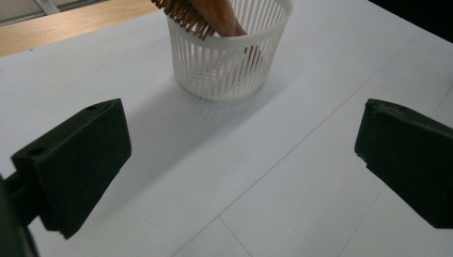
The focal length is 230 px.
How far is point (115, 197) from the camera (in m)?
0.201
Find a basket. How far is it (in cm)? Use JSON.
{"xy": [220, 64], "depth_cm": 22.3}
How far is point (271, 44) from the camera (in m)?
0.239
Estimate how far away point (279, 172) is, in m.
0.237
